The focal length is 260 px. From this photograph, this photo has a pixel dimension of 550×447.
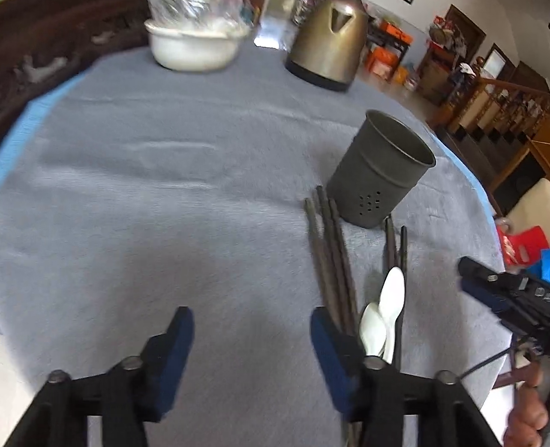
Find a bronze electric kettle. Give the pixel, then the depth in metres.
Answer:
[329, 41], 0.408 metres

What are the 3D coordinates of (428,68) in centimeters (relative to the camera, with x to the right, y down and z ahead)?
(258.4, -259.5, 326.3)

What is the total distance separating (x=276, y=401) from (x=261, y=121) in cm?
31.2

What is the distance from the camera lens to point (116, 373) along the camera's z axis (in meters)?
0.061

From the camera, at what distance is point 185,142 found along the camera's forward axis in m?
0.264

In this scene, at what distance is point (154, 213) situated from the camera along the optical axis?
203mm

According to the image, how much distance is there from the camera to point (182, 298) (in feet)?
0.562

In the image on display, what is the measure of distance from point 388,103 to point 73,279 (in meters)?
0.708

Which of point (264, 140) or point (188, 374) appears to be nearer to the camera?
point (188, 374)

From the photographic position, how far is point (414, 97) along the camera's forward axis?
3179mm

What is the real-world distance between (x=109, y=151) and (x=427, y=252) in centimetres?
38.0

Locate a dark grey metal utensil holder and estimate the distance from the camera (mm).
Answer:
(381, 170), 219 mm

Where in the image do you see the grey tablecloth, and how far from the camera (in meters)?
(147,217), 0.199 meters

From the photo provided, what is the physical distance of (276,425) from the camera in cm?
13.9

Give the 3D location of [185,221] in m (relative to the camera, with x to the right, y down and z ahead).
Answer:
(-0.073, -0.002, 0.208)

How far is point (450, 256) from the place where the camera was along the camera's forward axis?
0.986 feet

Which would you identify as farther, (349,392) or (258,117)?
(258,117)

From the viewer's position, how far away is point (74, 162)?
20.7 centimetres

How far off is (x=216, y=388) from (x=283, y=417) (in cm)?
5.1

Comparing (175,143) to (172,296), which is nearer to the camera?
(172,296)
